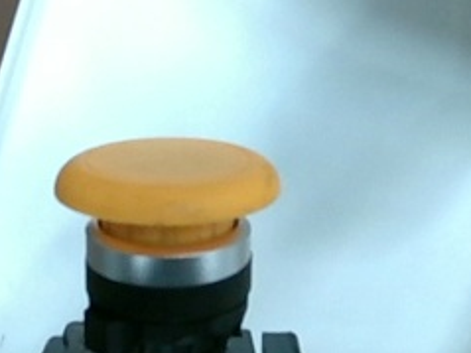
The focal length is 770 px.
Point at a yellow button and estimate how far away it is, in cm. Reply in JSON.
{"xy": [158, 192], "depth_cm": 12.6}
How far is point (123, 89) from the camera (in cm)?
21.2
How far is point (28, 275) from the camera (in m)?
0.227
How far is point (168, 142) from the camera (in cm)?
15.2
